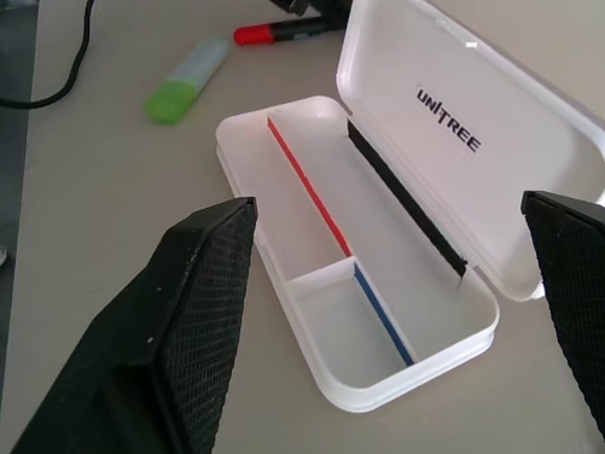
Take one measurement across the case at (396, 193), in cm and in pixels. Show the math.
Physical size ≈ 14.5 cm
Edges: (284, 310), (518, 68)
Size in pixels = sqrt((518 - 284)^2 + (310 - 68)^2) = 337 px
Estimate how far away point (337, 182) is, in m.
0.29
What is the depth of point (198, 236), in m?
0.07
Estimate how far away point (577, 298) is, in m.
0.08
